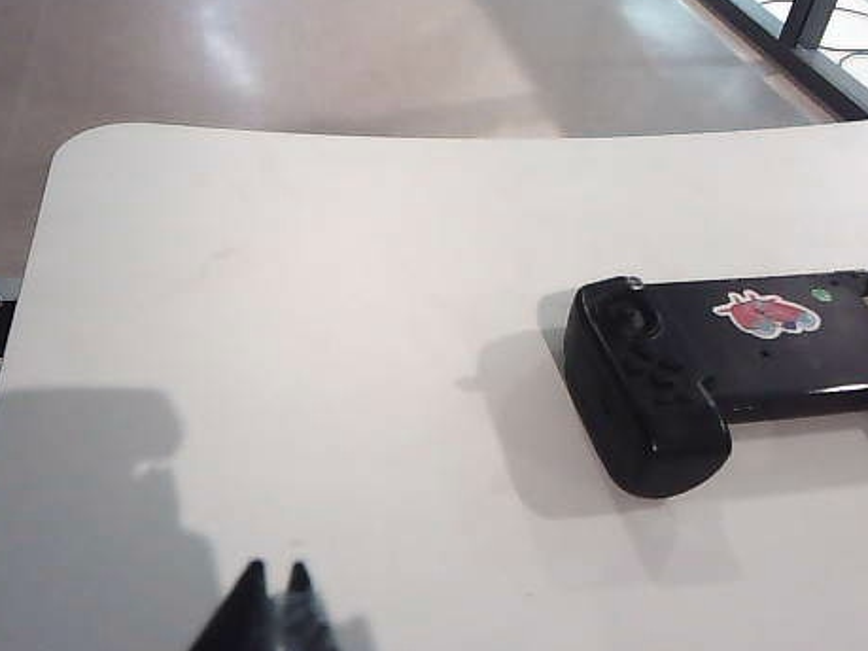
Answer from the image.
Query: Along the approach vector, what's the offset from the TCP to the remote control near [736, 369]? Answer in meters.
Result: About 0.256 meters, forward only.
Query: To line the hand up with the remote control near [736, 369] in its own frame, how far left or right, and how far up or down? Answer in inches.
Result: Move the gripper 7.1 inches to the right and 6.3 inches down.
